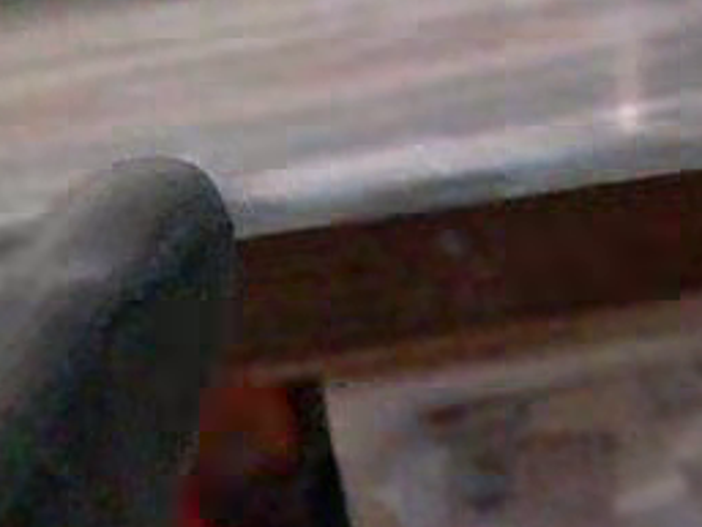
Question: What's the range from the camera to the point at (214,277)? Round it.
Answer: The depth is 4 inches.

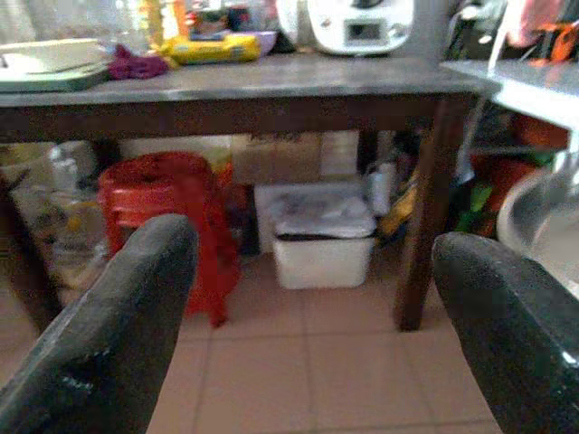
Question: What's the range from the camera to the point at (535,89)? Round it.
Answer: The depth is 26 inches.

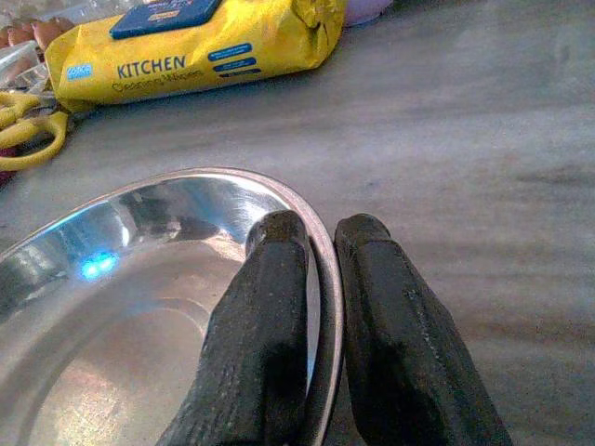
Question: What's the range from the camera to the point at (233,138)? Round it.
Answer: The depth is 9 inches.

